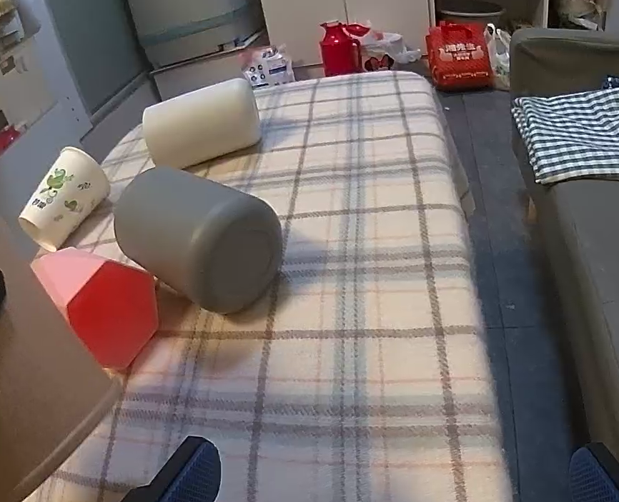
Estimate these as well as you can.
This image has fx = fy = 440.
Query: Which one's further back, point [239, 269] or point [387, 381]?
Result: Point [239, 269] is further away.
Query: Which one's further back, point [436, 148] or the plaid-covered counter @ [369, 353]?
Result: Point [436, 148] is further away.
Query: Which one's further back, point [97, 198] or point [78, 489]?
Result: Point [97, 198] is further away.
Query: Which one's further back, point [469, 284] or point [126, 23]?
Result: Point [126, 23] is further away.
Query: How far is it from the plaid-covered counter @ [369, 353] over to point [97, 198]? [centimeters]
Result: They're about 31.9 centimeters apart.
